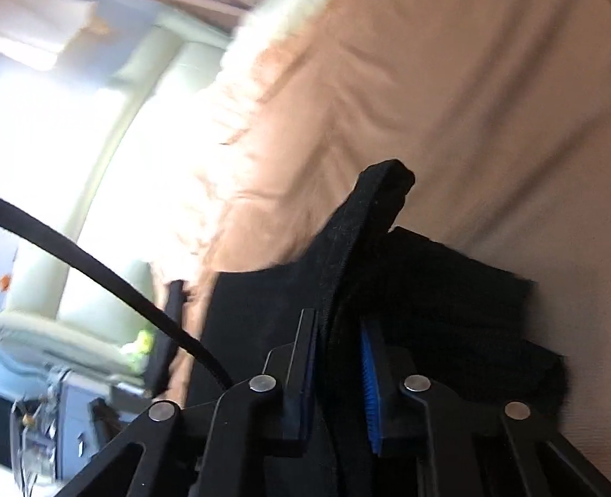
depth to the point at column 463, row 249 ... 22.8 centimetres
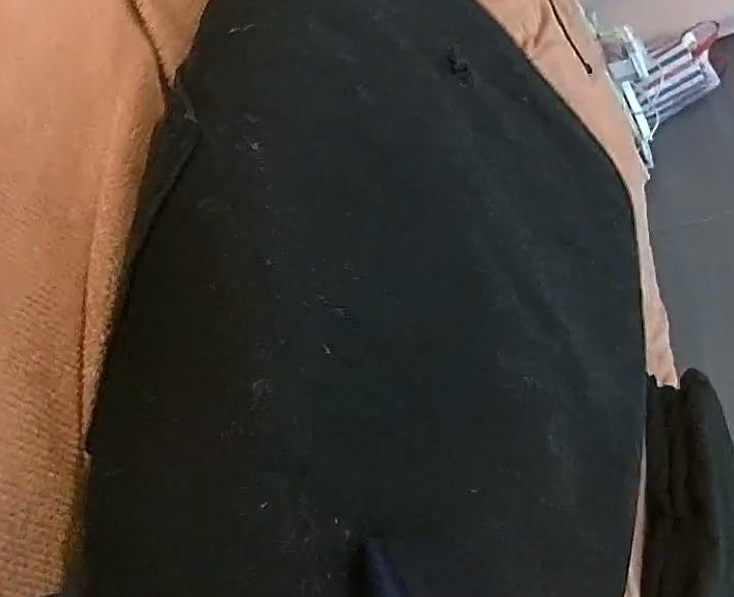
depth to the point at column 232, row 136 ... 13.3 centimetres
